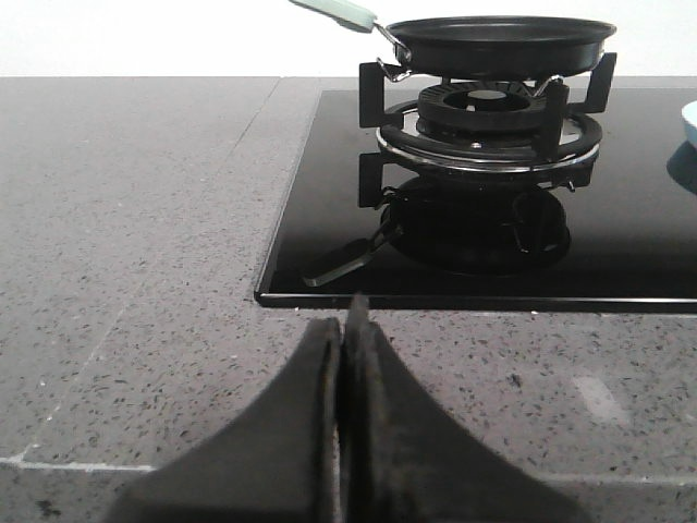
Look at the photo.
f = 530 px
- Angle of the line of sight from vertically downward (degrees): 59
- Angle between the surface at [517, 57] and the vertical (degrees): 13
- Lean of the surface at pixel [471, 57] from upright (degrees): 17
